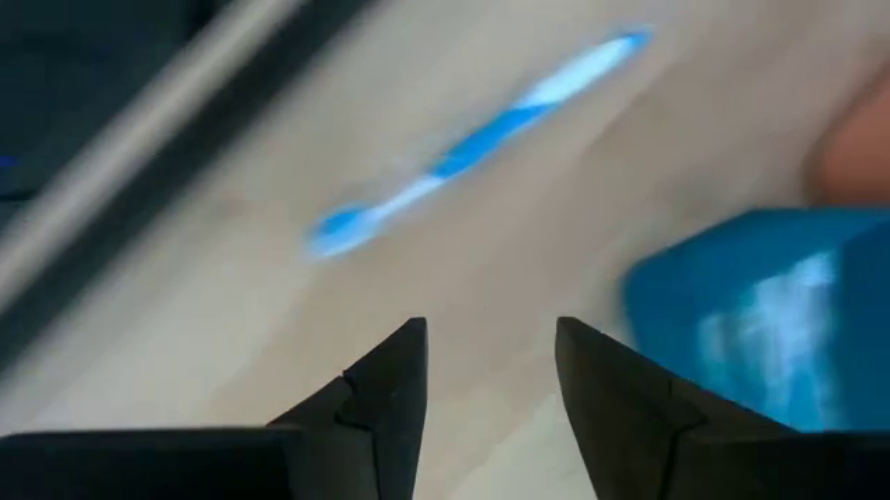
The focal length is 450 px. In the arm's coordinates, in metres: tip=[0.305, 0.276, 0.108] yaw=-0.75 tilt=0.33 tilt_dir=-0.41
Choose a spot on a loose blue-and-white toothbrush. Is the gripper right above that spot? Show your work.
Loose blue-and-white toothbrush: pixel (473, 139)
Spot straight below the gripper: (399, 242)
Gap right in the picture ≈ 0.036 m
Gap up in the picture ≈ 0.047 m
Picture right, in the arm's axes = (cos(yaw), sin(yaw)) = (cos(-0.75), sin(-0.75)) = (0.732, -0.682)
Picture up, in the arm's axes = (-sin(yaw), cos(yaw)) = (0.682, 0.732)
Move = gap right × picture right + gap up × picture up = 0.036 × (0.732, -0.682) + 0.047 × (0.682, 0.732) = (0.058, 0.010) m
Target = tip + move = (0.305, 0.276) + (0.058, 0.010) = (0.363, 0.286) m
Length of the move = √(0.058² + 0.010²) = 0.059 m
Lined up (within 0.02 m)? 0.059 ≥ 0.02, so no
